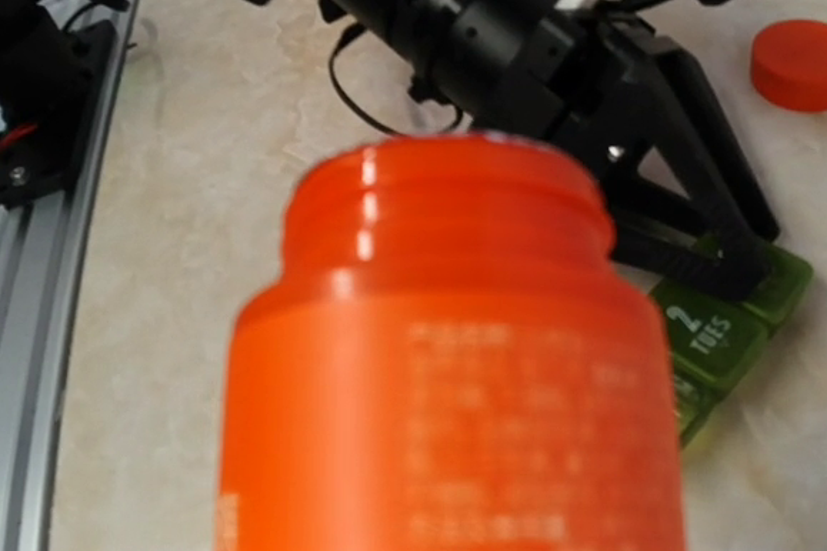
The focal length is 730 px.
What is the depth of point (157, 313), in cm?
31.6
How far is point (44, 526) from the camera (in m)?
0.252
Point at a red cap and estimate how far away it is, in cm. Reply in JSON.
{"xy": [806, 69], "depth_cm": 30.3}
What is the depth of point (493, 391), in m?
0.057
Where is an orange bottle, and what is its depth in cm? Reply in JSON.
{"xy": [450, 396], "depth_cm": 5.7}
